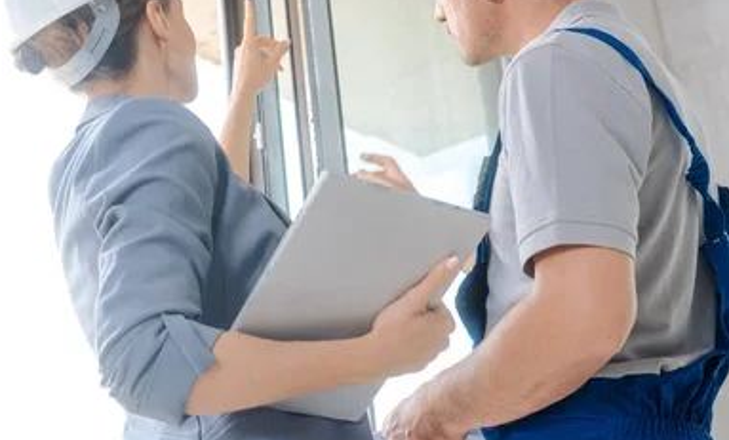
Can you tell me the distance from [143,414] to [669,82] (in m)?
0.77

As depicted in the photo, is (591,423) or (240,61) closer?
(591,423)

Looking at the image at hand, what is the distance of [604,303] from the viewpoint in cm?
104

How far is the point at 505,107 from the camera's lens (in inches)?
46.6

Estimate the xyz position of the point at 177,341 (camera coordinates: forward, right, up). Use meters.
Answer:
(0.89, -0.17, -0.11)

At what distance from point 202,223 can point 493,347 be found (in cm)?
36

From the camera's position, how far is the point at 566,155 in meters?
1.08

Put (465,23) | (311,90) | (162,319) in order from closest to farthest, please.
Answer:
(162,319)
(465,23)
(311,90)

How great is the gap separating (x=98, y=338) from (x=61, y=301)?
7.23 feet

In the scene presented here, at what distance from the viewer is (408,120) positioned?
250 cm

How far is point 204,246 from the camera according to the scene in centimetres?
99

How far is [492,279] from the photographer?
125 centimetres

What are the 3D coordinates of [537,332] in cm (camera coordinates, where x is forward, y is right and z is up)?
(106, 19, -12)

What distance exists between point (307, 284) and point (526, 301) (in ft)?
0.95

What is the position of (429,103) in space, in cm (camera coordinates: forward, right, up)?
(261, 18, 32)

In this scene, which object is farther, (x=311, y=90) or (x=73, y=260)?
(x=311, y=90)

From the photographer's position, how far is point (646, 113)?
1.14 metres

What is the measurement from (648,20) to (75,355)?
240cm

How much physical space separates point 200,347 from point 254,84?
2.82ft

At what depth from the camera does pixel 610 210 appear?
1.05m

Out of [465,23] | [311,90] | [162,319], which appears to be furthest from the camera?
[311,90]

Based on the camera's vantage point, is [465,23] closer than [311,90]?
Yes

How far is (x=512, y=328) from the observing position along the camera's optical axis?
108cm
